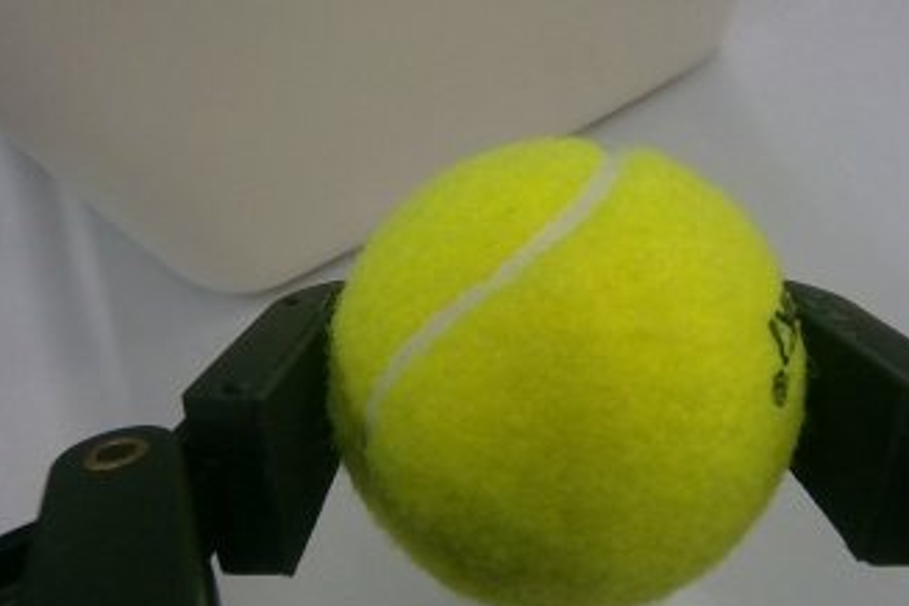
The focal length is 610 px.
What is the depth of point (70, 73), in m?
0.123
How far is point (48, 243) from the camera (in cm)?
24.5
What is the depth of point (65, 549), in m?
0.055
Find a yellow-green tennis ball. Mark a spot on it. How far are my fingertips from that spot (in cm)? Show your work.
Where the fingertips would meet: pixel (558, 368), depth ≈ 11.2 cm
Yellow-green tennis ball: pixel (565, 346), depth ≈ 7.0 cm
Ahead = object depth − fingertip depth = 7.0 − 11.2 = -4.2 cm
Right of the fingertips ≈ -0.2 cm
Down from the fingertips ≈ -0.5 cm
Distance = √(ahead² + right² + down²) = √((-4.2)² + (-0.2)² + (-0.5)²) = 4.2 cm
